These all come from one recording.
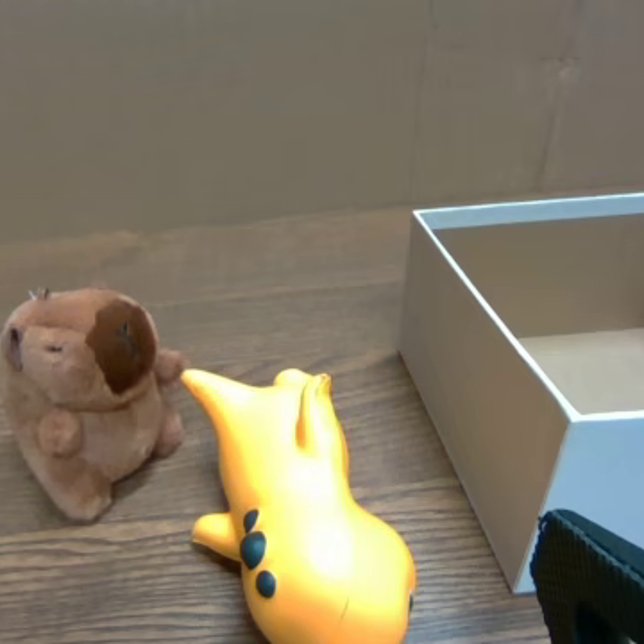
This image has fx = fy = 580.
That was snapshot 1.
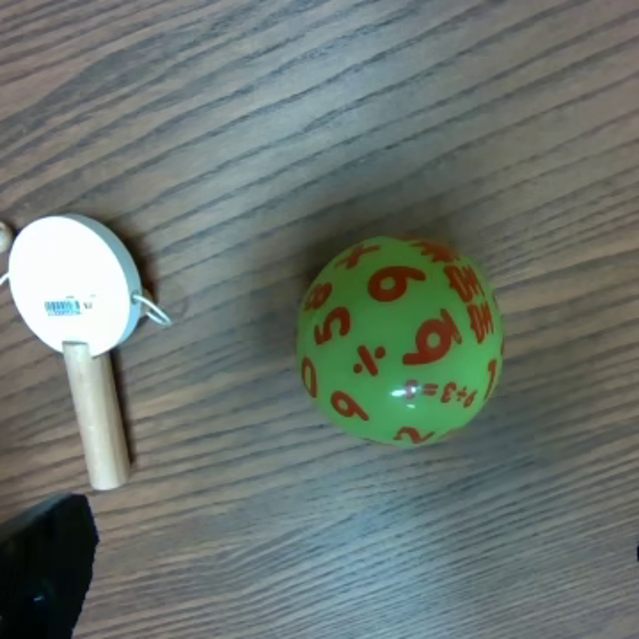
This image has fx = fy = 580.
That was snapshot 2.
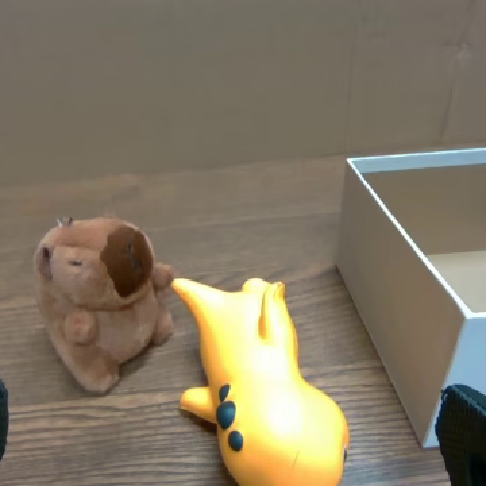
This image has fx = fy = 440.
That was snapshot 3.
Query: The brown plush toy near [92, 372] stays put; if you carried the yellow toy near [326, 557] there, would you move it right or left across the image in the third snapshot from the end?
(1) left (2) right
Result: (1) left
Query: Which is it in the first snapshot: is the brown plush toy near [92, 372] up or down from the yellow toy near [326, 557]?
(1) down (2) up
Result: (2) up
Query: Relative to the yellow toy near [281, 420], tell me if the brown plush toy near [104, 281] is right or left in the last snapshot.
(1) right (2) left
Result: (2) left
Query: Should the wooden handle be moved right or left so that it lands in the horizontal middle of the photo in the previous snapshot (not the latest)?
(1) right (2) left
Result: (1) right
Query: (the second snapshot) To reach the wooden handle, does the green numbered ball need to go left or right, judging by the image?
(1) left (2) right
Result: (1) left
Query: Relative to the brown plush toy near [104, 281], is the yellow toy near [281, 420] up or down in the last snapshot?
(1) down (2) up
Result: (1) down
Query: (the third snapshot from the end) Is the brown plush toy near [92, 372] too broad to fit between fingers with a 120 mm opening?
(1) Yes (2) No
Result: (2) No
